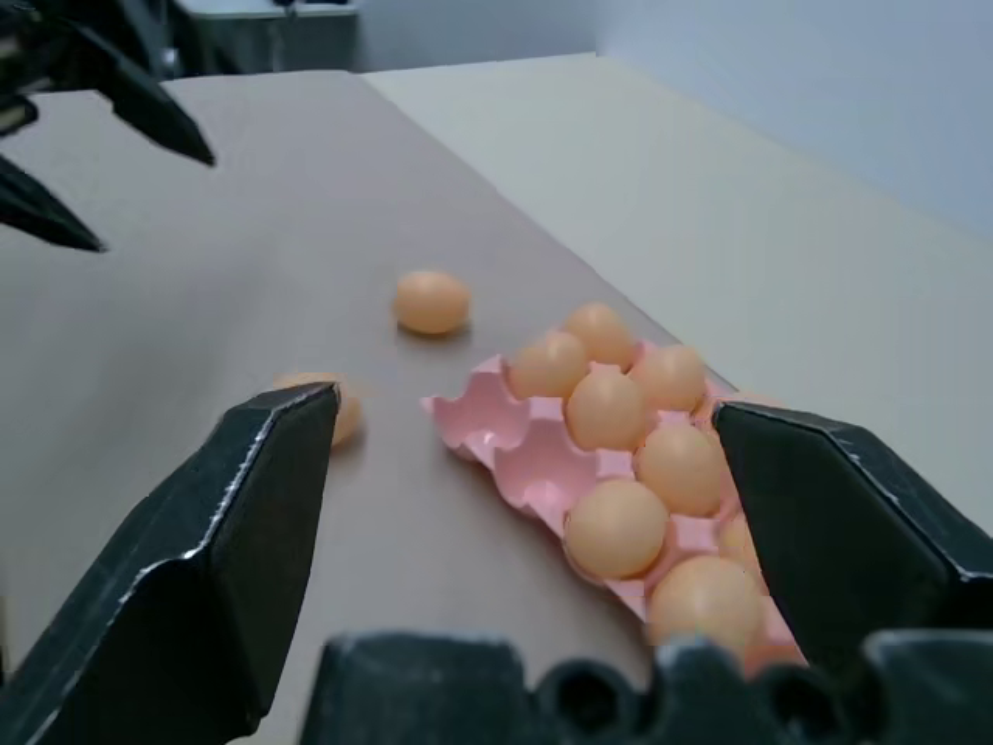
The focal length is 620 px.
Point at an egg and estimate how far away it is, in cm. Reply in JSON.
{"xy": [615, 526], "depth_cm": 24.5}
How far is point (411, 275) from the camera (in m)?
0.379
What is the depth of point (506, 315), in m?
0.411
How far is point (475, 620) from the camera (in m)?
0.259
